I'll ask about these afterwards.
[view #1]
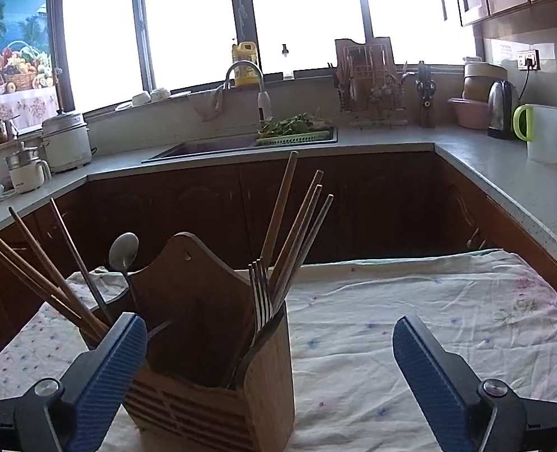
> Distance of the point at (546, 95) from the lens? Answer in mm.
~1003 millimeters.
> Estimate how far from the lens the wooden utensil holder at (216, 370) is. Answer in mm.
~228 millimeters.
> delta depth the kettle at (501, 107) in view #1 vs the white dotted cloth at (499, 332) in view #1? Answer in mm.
~708 millimeters.
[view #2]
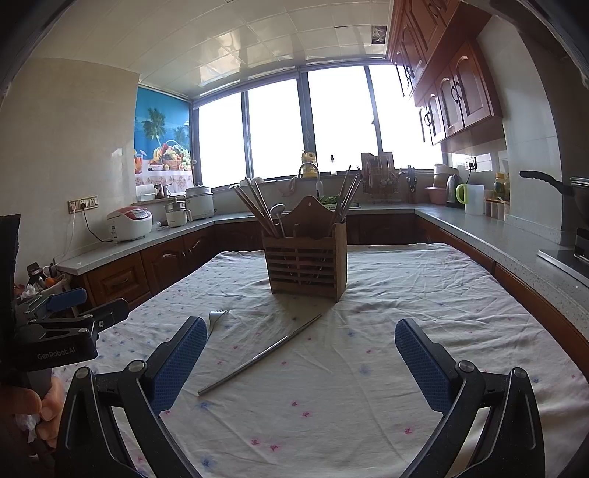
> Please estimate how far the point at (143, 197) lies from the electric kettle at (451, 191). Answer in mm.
~2352 millimeters.
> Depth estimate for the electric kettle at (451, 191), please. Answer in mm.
~1222 millimeters.
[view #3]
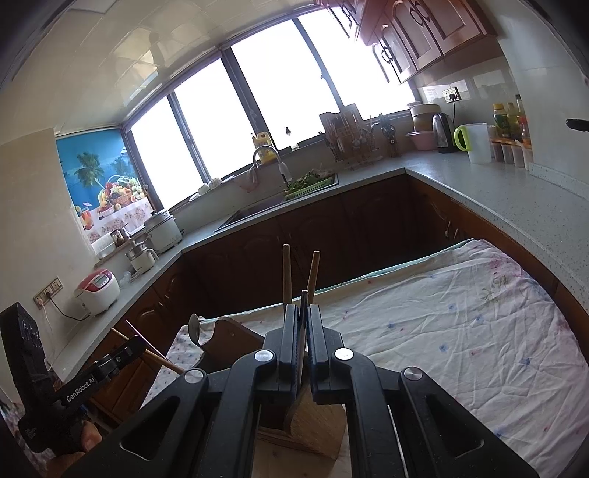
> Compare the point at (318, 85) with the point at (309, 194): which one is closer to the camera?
The point at (309, 194).
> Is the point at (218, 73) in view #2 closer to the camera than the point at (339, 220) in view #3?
No.
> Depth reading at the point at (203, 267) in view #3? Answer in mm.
~1413 millimeters.
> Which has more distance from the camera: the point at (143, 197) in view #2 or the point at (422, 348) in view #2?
The point at (143, 197) in view #2.
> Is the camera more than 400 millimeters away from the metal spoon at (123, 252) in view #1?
No.
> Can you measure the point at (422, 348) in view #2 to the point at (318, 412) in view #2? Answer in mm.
~155 millimeters.
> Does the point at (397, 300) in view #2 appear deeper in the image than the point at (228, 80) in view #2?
No.
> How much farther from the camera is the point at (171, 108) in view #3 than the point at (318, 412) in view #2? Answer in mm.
1416 millimeters.
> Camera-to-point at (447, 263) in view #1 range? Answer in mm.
~475 millimeters.
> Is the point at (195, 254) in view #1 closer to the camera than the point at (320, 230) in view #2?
Yes.
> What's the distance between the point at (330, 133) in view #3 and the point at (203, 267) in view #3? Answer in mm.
~1201 millimeters.
